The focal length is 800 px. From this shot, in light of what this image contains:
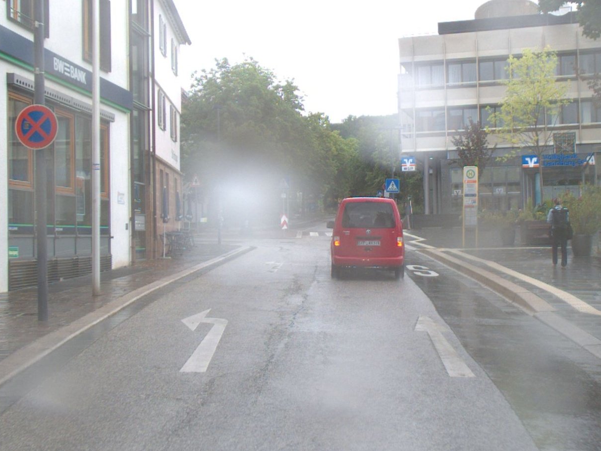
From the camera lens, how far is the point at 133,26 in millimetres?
22180

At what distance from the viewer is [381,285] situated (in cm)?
1689

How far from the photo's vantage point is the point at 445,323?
11.1 m

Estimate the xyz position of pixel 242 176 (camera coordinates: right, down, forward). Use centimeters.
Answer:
(-354, -290, 4929)

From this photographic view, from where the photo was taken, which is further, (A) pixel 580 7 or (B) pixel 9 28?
(B) pixel 9 28

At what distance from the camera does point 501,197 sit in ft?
187

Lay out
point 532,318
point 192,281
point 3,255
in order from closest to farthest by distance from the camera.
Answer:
point 532,318
point 3,255
point 192,281

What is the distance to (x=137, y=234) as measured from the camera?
25.7 m

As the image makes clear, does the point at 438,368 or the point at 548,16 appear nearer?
the point at 438,368

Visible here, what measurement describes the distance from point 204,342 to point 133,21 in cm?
1490

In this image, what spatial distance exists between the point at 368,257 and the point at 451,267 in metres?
5.52

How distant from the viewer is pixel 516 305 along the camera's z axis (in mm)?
14411

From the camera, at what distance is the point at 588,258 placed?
824 inches

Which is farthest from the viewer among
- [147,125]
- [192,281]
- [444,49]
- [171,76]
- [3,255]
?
[444,49]

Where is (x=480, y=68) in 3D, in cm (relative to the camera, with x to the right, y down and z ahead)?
(1420, -1184, 6226)

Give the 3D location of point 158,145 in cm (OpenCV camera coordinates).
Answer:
(-487, -262, 2778)

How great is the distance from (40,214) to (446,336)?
10.7 m

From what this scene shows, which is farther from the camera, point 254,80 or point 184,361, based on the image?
point 254,80

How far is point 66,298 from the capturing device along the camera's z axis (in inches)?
542

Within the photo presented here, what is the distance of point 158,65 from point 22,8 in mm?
10230

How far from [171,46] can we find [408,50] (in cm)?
3493

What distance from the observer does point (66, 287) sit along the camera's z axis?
53.1 ft

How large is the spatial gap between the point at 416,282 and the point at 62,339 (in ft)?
31.9
